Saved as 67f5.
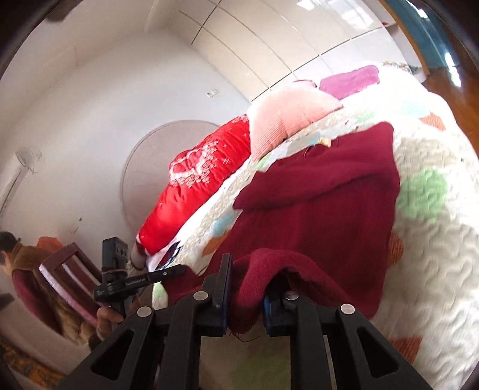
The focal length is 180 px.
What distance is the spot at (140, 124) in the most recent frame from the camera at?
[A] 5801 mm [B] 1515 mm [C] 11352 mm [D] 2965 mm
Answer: B
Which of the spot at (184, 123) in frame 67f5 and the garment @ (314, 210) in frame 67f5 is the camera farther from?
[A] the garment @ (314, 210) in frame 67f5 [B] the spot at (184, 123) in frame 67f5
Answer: B
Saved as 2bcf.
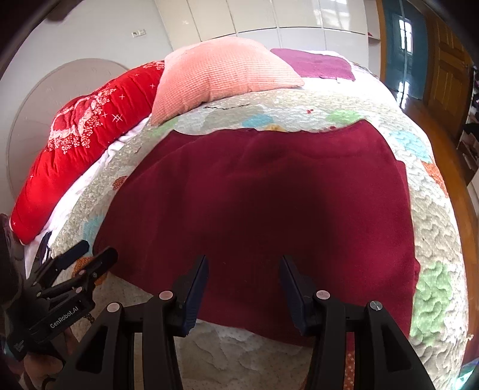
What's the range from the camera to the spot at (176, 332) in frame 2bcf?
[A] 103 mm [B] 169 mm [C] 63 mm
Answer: C
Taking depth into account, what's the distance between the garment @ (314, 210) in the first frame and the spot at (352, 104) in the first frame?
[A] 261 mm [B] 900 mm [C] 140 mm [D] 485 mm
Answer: D
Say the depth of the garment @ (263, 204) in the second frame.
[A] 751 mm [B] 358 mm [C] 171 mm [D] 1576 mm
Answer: C
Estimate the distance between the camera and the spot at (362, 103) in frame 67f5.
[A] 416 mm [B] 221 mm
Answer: A
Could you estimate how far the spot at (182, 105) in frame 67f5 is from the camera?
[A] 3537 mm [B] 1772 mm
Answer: B
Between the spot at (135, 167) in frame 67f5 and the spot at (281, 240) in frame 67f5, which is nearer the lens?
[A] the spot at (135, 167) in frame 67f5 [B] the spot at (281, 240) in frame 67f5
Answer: B
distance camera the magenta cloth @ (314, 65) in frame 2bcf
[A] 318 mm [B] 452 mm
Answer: B
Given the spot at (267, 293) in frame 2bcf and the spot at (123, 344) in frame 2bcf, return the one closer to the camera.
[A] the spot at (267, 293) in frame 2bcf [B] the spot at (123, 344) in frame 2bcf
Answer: B
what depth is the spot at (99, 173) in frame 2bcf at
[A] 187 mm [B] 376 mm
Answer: B
